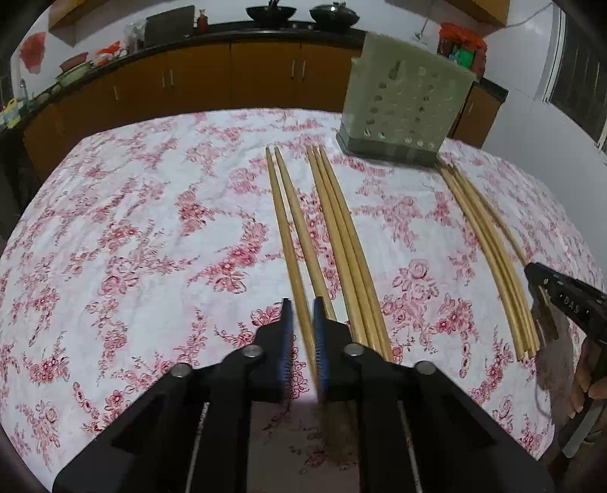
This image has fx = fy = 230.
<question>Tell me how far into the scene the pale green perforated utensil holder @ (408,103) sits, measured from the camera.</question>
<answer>19.5 cm.</answer>
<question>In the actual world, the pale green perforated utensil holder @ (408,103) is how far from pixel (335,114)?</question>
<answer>15.7 cm.</answer>
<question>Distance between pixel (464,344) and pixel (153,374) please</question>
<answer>20.0 cm.</answer>
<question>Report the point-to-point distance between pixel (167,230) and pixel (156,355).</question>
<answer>9.5 cm.</answer>
